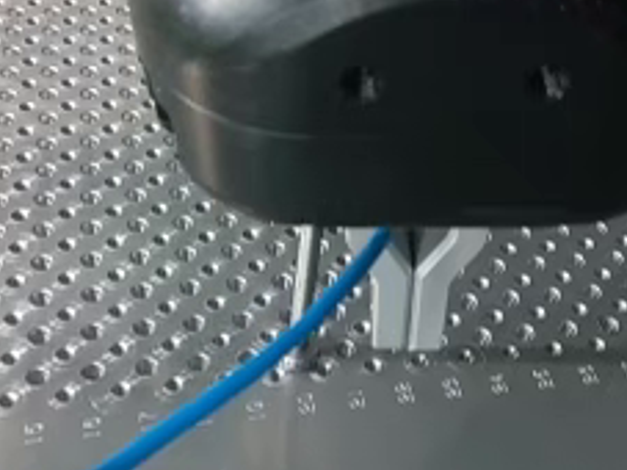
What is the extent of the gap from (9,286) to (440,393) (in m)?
0.18

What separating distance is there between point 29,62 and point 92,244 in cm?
14.7

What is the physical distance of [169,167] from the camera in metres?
0.42

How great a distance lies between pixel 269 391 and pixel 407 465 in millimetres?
61

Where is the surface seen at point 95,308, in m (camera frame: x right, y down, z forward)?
(-0.090, 0.030, 0.347)

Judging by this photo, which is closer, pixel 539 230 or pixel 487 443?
pixel 487 443

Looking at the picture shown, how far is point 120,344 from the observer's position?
1.101 feet

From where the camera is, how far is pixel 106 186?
400 mm

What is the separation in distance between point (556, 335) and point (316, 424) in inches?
4.56

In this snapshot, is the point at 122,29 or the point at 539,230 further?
the point at 122,29

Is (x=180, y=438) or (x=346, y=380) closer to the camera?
(x=180, y=438)

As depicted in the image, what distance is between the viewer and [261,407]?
319 mm

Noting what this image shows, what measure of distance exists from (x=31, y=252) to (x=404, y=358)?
0.17 meters

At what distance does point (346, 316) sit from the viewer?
0.36 m

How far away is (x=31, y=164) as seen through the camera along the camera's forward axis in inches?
15.98

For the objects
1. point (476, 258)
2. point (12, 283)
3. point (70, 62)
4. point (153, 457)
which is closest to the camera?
point (153, 457)

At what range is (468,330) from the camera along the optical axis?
0.36 metres

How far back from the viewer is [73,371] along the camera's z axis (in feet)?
1.06

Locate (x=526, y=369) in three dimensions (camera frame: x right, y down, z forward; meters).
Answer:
(0.089, 0.056, 0.344)

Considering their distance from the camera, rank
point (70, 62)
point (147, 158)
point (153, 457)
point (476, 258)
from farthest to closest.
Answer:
1. point (70, 62)
2. point (147, 158)
3. point (476, 258)
4. point (153, 457)

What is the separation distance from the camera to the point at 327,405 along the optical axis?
1.058ft

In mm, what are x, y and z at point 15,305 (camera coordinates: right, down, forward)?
(-121, 29, 345)

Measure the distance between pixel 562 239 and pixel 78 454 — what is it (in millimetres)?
240
